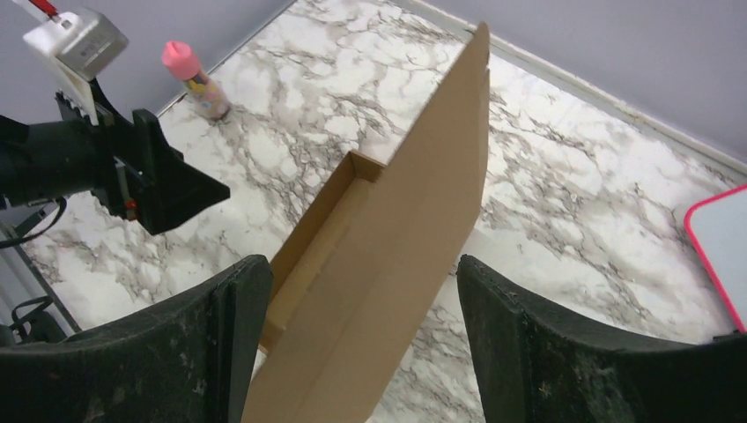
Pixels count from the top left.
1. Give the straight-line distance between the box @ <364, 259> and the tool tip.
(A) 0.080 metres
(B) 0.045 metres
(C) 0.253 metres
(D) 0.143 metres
(A)
